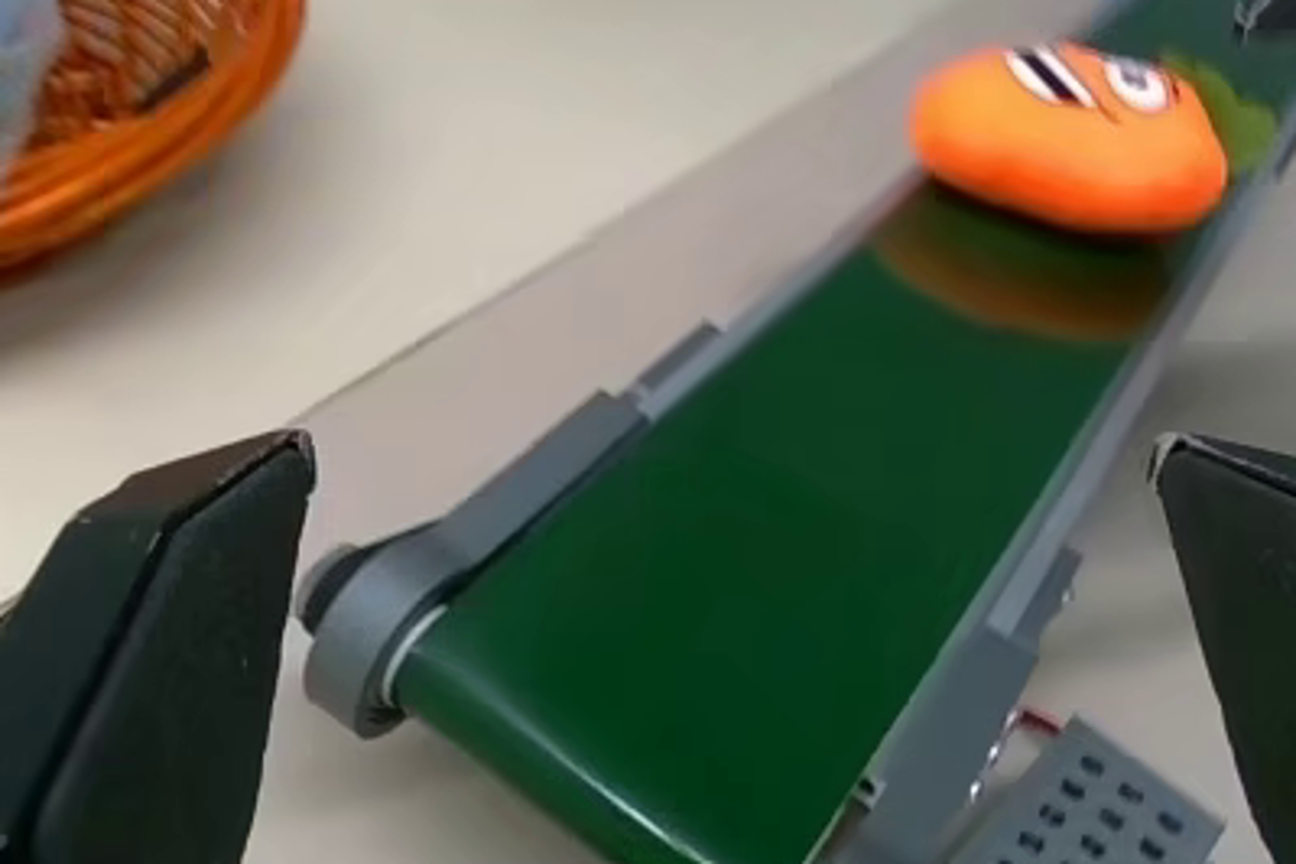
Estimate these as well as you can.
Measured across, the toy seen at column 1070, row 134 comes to 5.6 centimetres.
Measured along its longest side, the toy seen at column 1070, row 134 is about 9.3 centimetres.
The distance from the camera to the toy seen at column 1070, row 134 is 36.0 centimetres.
